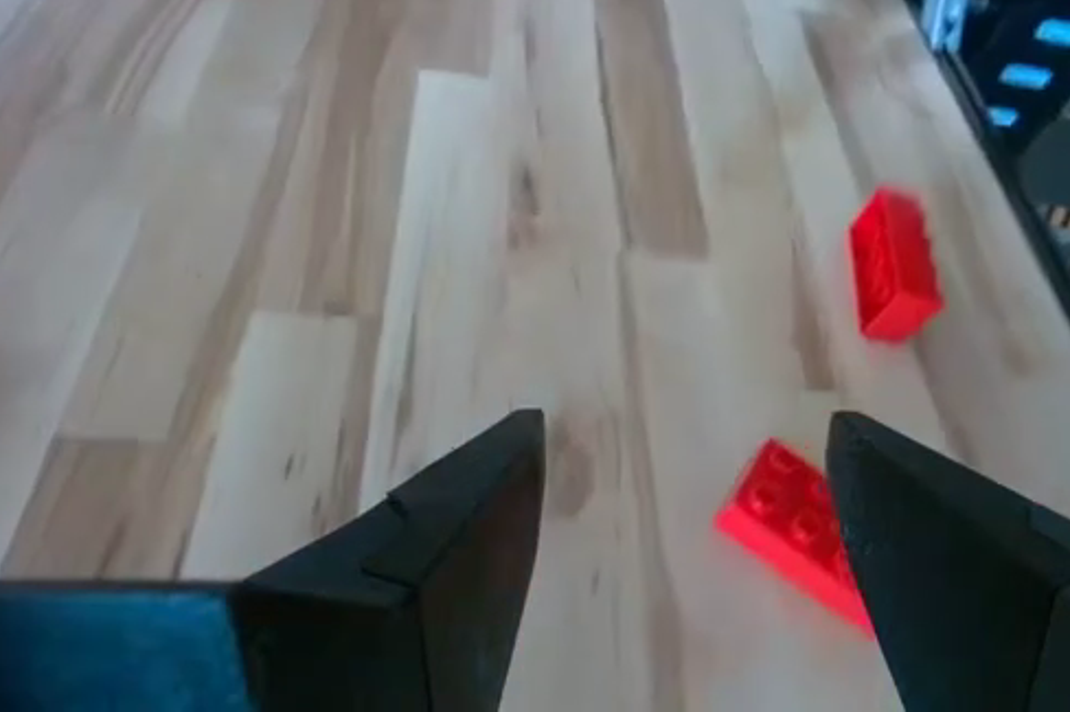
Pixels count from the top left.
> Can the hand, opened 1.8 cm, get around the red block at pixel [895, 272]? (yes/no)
no
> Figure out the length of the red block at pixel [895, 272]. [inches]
2.6 in
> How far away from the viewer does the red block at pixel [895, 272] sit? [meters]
0.288 m
